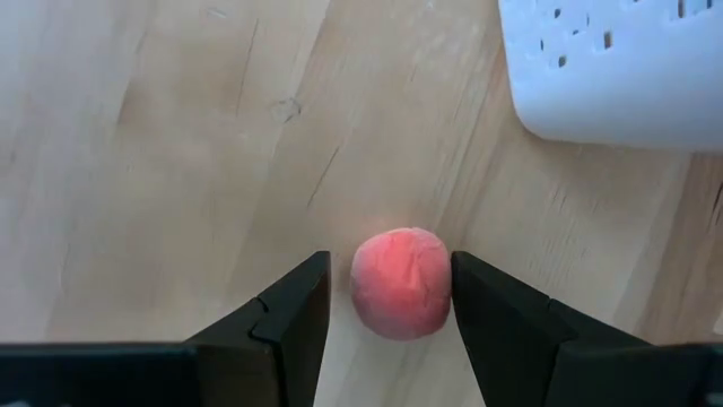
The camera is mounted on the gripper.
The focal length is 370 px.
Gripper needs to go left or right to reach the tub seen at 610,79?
right

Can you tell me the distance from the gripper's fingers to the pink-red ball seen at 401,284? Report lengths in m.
0.009

